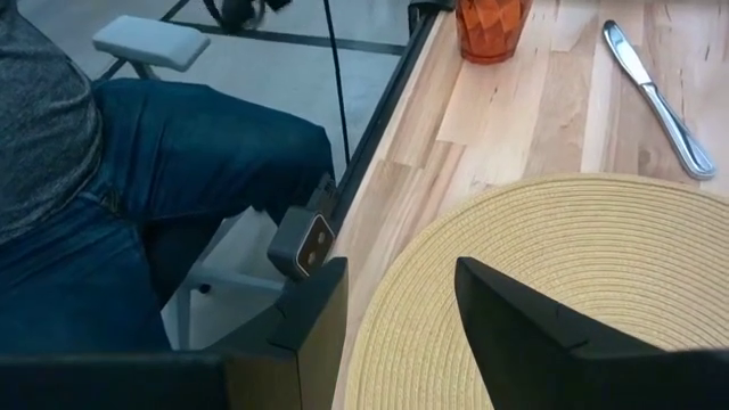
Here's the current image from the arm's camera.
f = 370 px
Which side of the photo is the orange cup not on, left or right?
Left.
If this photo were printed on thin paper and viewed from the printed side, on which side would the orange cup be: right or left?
Right.
